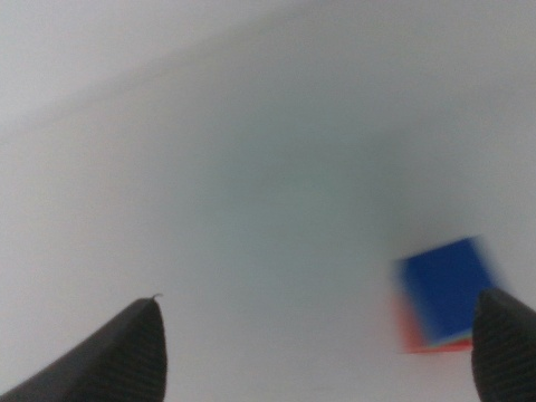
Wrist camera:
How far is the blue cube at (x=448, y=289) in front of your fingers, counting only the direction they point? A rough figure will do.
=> Approx. 14 cm.
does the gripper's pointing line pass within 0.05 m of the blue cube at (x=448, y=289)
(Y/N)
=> N
